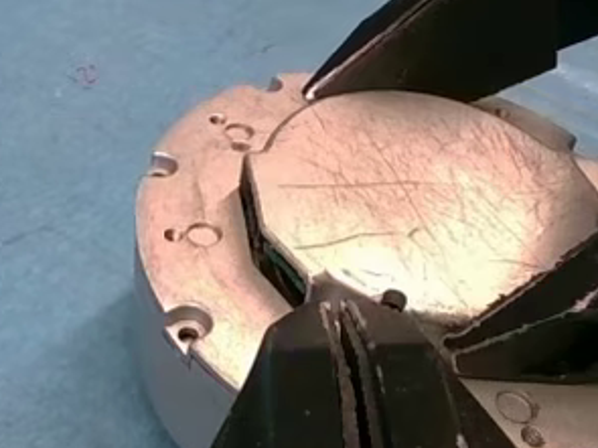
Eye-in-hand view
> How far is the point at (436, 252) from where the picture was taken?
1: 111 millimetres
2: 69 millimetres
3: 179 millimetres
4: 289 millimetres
1
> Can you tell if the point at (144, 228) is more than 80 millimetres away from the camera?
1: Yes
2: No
1
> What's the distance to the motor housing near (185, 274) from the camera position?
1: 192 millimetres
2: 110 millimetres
2
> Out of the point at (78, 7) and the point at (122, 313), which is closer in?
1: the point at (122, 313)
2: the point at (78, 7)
1
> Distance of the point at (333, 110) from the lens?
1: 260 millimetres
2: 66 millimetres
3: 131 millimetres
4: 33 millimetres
3
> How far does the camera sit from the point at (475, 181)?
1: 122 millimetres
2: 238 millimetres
1
